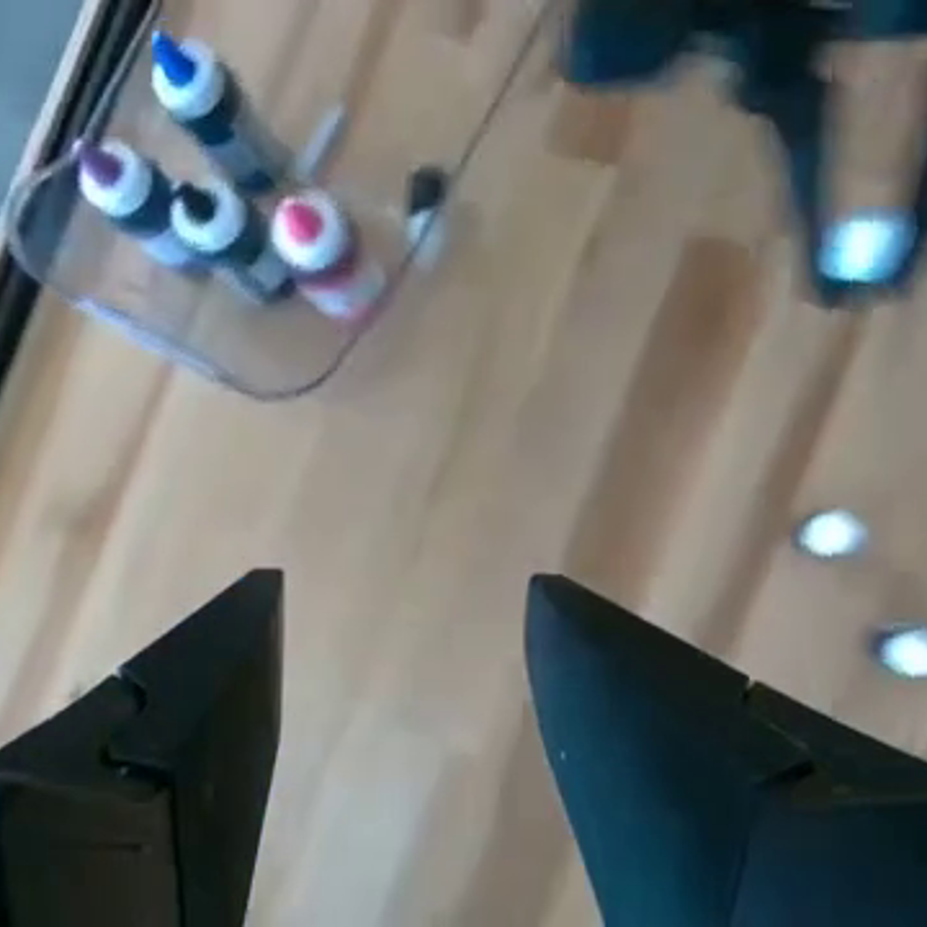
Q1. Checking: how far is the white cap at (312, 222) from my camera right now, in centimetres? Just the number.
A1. 33.4

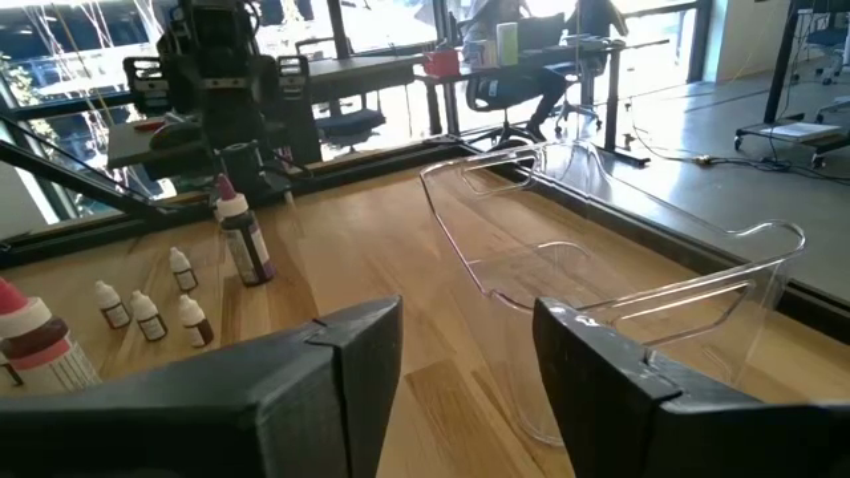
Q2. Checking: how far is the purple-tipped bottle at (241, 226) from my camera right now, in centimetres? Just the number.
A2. 42.9

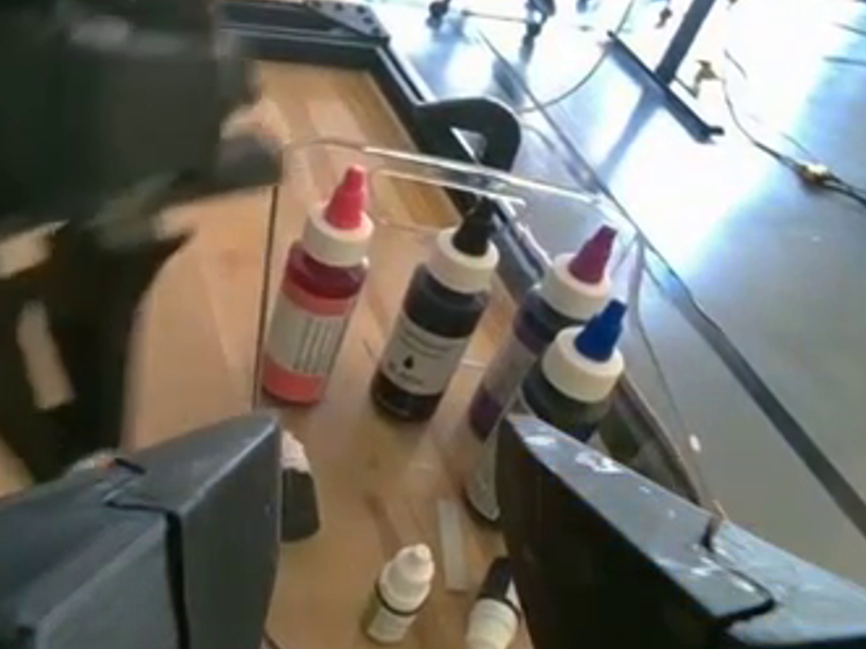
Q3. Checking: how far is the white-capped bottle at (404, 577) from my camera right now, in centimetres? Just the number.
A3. 31.0

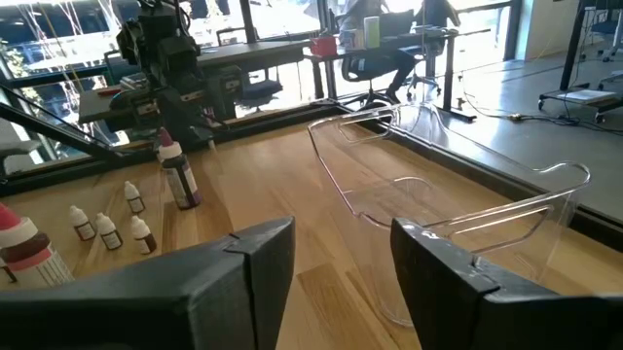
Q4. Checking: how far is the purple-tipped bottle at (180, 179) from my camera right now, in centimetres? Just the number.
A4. 43.7

